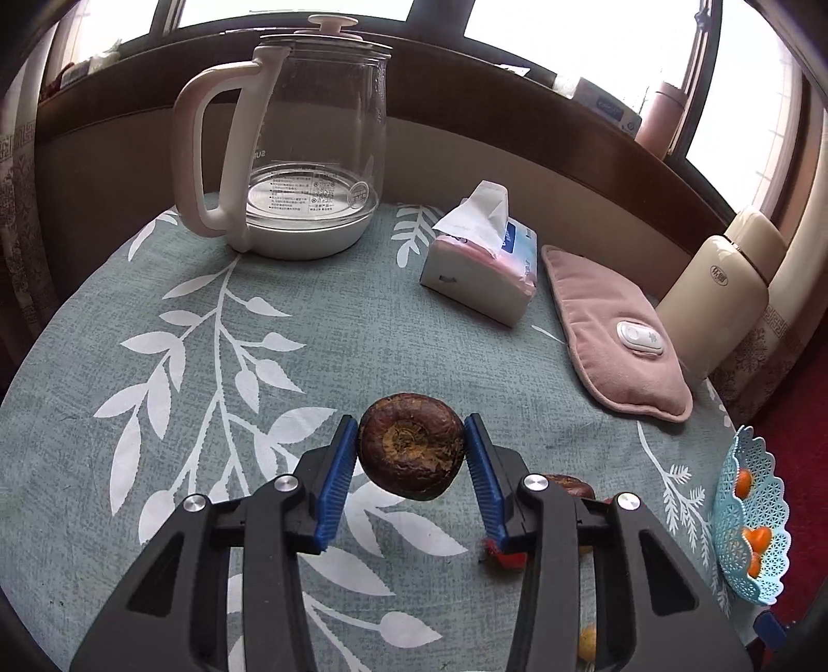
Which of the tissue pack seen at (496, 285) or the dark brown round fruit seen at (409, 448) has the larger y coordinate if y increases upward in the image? The tissue pack
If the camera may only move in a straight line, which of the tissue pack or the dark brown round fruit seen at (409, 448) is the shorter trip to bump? The dark brown round fruit
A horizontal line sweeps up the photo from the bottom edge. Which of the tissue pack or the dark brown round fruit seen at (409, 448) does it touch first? The dark brown round fruit
